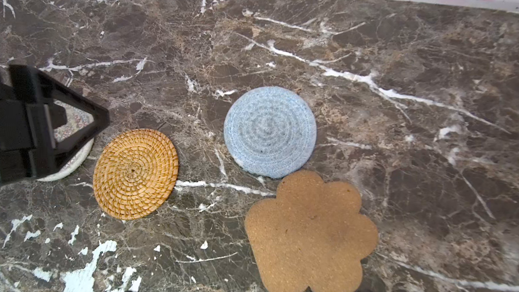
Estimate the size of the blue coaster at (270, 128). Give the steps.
Real span ≈ 10.7 cm
Edges: (224, 120), (315, 141)
Apparent span = sqrt((315 - 224)^2 + (141 - 120)^2) = 93 px
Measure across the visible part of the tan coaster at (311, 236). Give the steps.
Real span ≈ 11.6 cm
Edges: (254, 255), (368, 218)
Apparent span = sqrt((368 - 254)^2 + (255 - 218)^2) = 120 px
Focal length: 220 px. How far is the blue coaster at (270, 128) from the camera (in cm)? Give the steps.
Depth = focal length * real span / apparent span = 220 * 10.7 / 93 = 25.3 cm
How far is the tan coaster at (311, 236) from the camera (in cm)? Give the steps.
Depth = focal length * real span / apparent span = 220 * 11.6 / 120 = 21.3 cm
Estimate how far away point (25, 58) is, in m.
0.346
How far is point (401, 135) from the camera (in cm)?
24.0
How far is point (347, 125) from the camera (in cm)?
25.1
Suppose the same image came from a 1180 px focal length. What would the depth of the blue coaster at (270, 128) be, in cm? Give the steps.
Depth = focal length * real span / apparent span = 1180 * 10.7 / 93 = 135.8 cm
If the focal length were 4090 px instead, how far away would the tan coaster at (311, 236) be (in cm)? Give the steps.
Depth = focal length * real span / apparent span = 4090 * 11.6 / 120 = 395.4 cm
